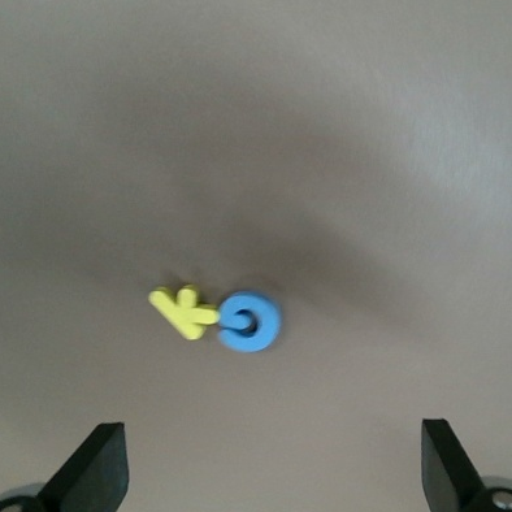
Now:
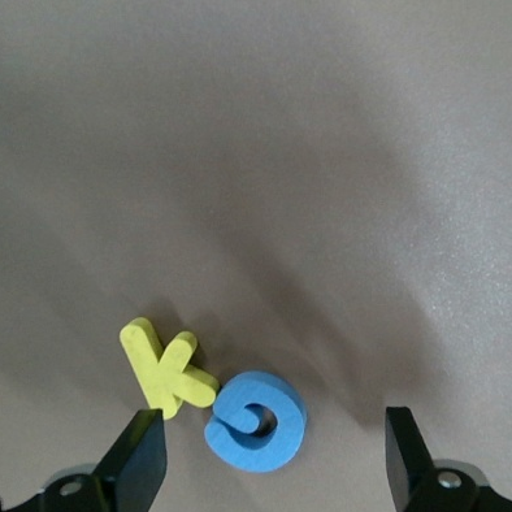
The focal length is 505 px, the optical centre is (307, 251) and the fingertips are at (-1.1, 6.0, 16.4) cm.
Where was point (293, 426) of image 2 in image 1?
[265, 314]
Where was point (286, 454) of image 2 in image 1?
[271, 334]
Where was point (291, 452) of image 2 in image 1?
[274, 333]
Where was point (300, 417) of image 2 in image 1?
[268, 308]
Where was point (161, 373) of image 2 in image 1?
[181, 312]
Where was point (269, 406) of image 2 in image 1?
[250, 307]
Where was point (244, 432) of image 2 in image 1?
[240, 328]
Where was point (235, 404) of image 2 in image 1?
[230, 314]
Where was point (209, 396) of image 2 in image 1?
[215, 316]
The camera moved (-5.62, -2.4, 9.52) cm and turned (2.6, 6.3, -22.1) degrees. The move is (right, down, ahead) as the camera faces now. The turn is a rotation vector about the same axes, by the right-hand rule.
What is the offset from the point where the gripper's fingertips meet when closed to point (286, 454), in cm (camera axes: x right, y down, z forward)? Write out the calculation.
Match in image 1: (271, 334)
Lens distortion: small
Without the rotation = (271, 334) rotated by (-2.6, -6.3, 22.1) degrees = (181, 328)
Disparity in y = 328 - 454 = -126 px
Pixels from centre = 328 - 251 = 77 px
Depth = (focal length * move down - pixels from centre * move ahead) / disparity = (505 * (-2.4) - 77 * 9.52) / (-126) = (-1212 - 733.04) / (-126) = -1945.04 / (-126) = 15.4 cm
Right of the camera = (x - centre x) * depth / focal length = (286 - 307) * 15.4 / 505 = -0.6 cm
Down from the camera = (y - centre y) * depth / focal length = (454 - 251) * 15.4 / 505 = 6.2 cm
From the fingertips = (right, down, depth) - fingertips = (-0.6, 6.2, 15.4) - (-1.1, 6.0, 16.4) = (0.5, 0.2, -1.0) cm
Would closing now pinch that exact spot? yes
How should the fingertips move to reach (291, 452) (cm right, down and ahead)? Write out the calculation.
Match in image 1: (274, 333)
Lens distortion: small
Without the rotation = (274, 333) rotated by (-2.6, -6.3, 22.1) degrees = (185, 328)
Disparity in y = 328 - 452 = -124 px
Pixels from centre = 328 - 251 = 77 px
Depth = (focal length * move down - pixels from centre * move ahead) / disparity = (505 * (-2.4) - 77 * 9.52) / (-124) = (-1212 - 733.04) / (-124) = -1945.04 / (-124) = 15.7 cm
Right of the camera = (x - centre x) * depth / focal length = (291 - 307) * 15.7 / 505 = -0.5 cm
Down from the camera = (y - centre y) * depth / focal length = (452 - 251) * 15.7 / 505 = 6.2 cm
From the fingertips = (right, down, depth) - fingertips = (-0.5, 6.2, 15.7) - (-1.1, 6.0, 16.4) = (0.6, 0.2, -0.7) cm
Would closing now pinch that exact spot? yes
